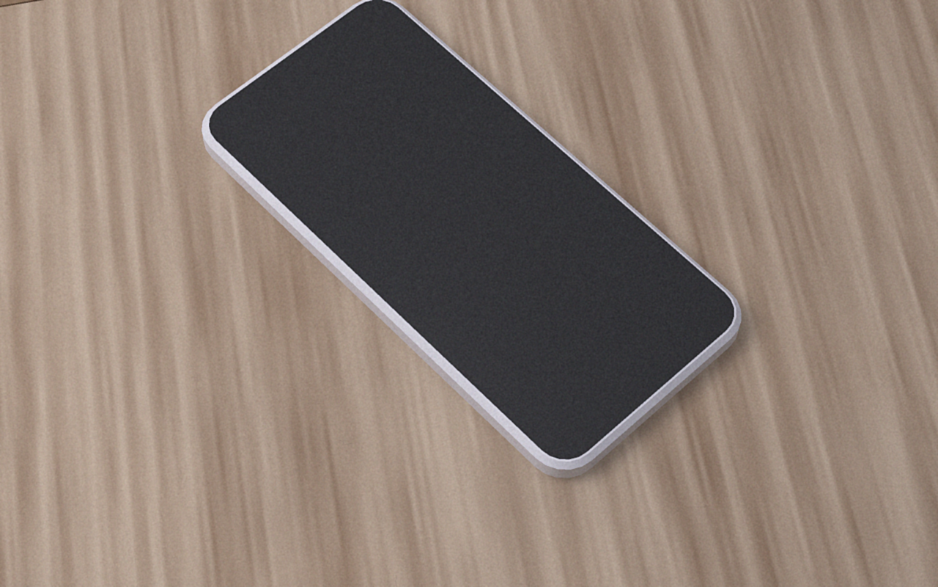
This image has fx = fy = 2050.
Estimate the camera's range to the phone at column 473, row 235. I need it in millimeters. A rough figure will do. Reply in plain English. The camera sees the phone at column 473, row 235 at a depth of 544 mm.
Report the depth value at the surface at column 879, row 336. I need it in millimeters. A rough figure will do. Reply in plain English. The z-distance from the camera to the surface at column 879, row 336 is 540 mm.
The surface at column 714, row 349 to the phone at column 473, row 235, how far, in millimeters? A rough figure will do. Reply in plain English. The distance of the surface at column 714, row 349 from the phone at column 473, row 235 is about 71 mm.
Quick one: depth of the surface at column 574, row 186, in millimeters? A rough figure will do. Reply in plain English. Seen from the camera, the surface at column 574, row 186 lies at a depth of 552 mm.
